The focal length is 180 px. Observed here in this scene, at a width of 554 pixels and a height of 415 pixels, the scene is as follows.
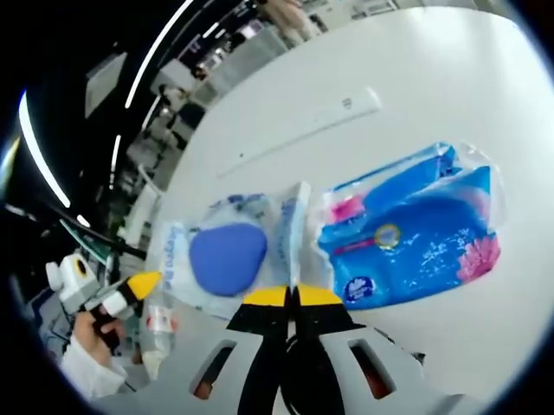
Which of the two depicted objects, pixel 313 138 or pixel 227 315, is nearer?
pixel 227 315

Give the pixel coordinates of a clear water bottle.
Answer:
(155,332)

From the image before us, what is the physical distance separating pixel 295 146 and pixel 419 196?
0.17 metres

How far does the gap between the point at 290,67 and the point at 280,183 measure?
405 millimetres

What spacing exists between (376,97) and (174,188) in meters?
0.62

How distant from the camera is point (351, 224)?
4.27 inches

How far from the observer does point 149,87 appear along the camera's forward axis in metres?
2.68

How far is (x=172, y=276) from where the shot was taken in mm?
189

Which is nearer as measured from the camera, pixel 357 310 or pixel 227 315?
pixel 357 310

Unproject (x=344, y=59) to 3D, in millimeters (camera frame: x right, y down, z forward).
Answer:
(117, -290, 274)

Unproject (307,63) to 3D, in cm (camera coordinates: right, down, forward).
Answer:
(5.1, -35.0, 36.3)

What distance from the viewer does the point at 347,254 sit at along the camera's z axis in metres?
0.12

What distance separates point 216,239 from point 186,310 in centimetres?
16.6

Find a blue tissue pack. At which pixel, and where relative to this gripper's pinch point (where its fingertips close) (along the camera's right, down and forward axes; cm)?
[415, 239], offset (7.4, -3.0, -2.9)

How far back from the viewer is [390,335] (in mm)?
86

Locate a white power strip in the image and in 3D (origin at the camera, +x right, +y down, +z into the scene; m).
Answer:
[338,110], at (0.067, -0.123, 0.216)

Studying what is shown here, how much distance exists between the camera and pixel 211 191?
1.078 feet

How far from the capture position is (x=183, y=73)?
2.69 meters

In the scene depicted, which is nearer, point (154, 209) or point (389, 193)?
point (389, 193)

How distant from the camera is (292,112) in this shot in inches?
11.08
